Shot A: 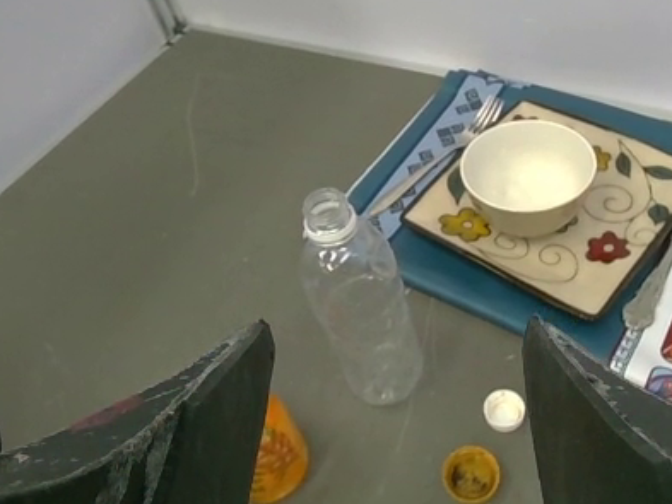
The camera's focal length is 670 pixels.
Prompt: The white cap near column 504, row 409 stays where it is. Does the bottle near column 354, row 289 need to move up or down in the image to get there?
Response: down

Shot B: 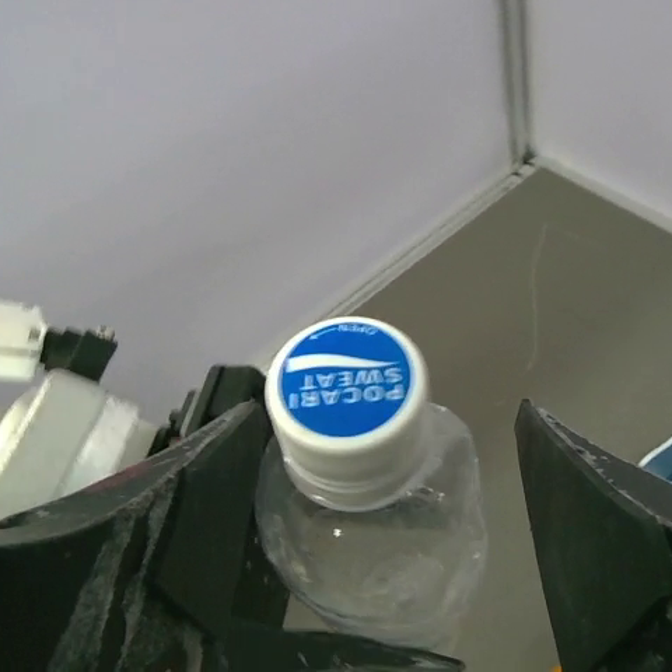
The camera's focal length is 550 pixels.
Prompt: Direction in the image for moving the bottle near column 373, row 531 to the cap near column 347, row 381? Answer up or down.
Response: up

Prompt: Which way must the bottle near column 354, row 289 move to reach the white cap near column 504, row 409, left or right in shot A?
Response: right

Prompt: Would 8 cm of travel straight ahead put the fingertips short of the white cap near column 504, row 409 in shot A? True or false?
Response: true

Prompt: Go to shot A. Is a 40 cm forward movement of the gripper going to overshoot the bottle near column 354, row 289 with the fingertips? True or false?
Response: true

